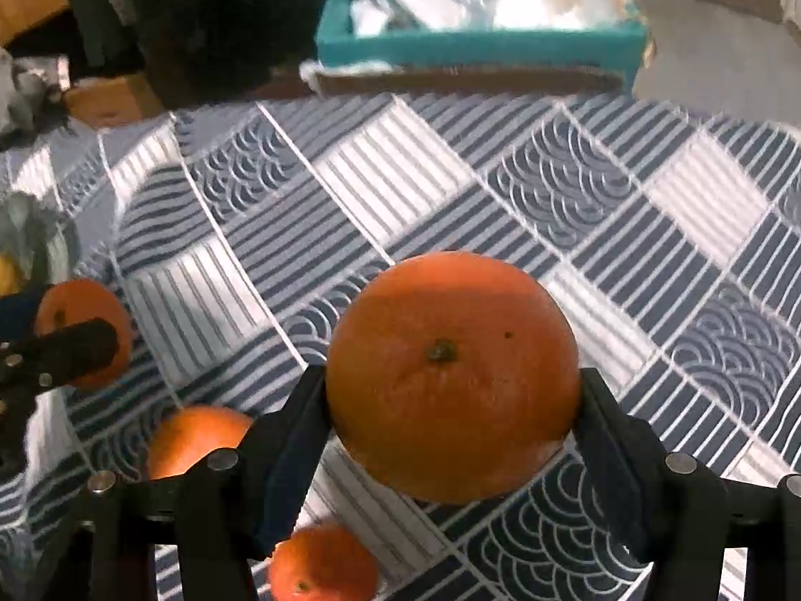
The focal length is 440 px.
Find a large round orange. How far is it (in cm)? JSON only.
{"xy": [451, 360], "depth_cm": 9.4}
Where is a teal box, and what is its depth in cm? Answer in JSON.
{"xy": [605, 48], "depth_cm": 39.6}
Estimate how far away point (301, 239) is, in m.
0.251
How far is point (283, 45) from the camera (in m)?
0.649
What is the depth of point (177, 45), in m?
0.465
